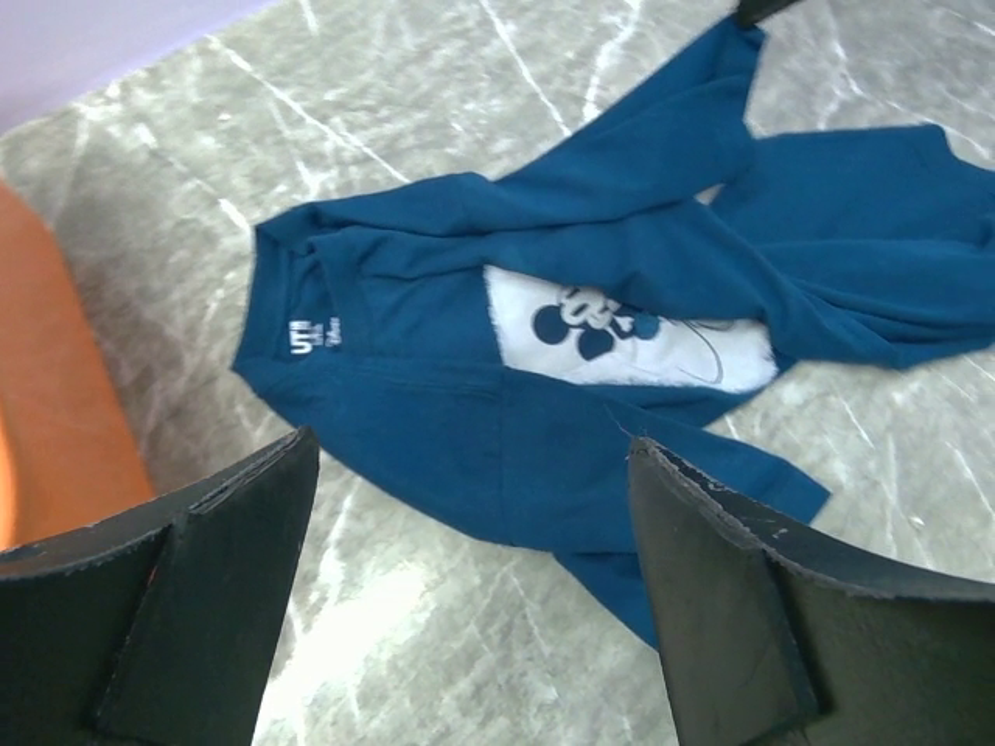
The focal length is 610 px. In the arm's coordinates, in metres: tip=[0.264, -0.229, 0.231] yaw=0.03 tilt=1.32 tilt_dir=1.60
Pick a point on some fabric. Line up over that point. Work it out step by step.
Fabric: pixel (474, 338)
Going straight down, the gripper lands at: (484, 569)
Gap right in the image ≈ -0.010 m
Gap up in the image ≈ 0.144 m
Image right, in the arm's axes = (cos(yaw), sin(yaw)) = (cos(0.03), sin(0.03)) = (1.000, 0.030)
Image up, in the arm's axes = (-sin(yaw), cos(yaw)) = (-0.030, 1.000)
Move = gap right · image right + gap up · image up = -0.010 · (1.000, 0.030) + 0.144 · (-0.030, 1.000) = (-0.014, 0.144) m
Target = tip + move = (0.264, -0.229) + (-0.014, 0.144) = (0.250, -0.085) m
Distance to move = √((-0.014)² + 0.144²) = 0.145 m
Lined up already (within 0.02 m)? 0.145 ≥ 0.02, so no
